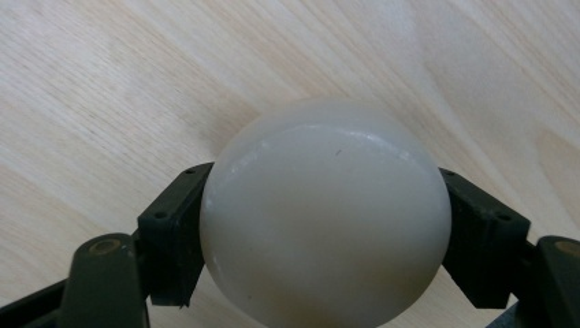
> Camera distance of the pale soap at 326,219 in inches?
2.8 inches from the camera.
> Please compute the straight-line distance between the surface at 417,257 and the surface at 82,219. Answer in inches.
About 5.2 inches, straight-line.
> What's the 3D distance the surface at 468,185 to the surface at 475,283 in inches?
roughly 1.0 inches
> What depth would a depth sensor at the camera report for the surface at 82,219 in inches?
Estimated at 5.0 inches.
